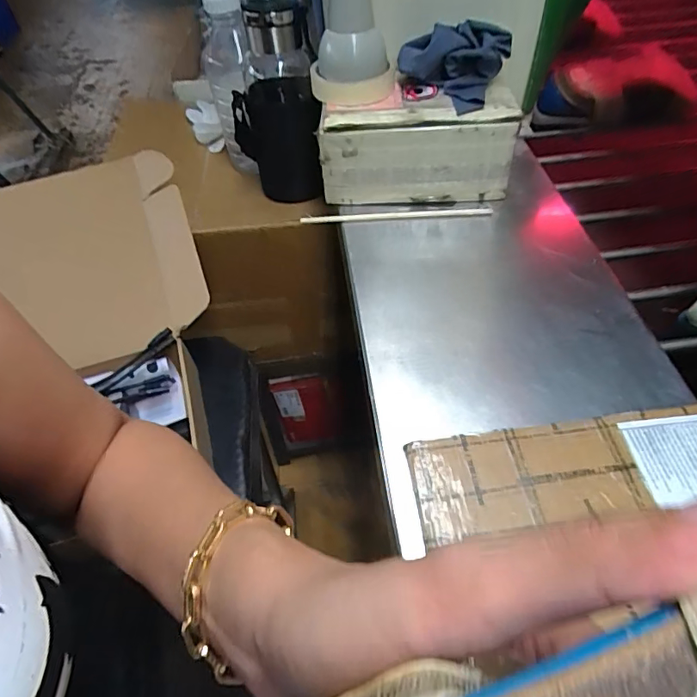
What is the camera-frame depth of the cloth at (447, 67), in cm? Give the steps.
Edge pixels: (399, 50), (485, 96)
Real span across the line of sight ≈ 9.5 cm
Span in the image = √((485 - 399)² + (96 - 50)²) = 98 px
Focal length ≈ 490 px
Depth = focal length · real span / span in the image = 490 · 9.5 / 98 = 47.5 cm
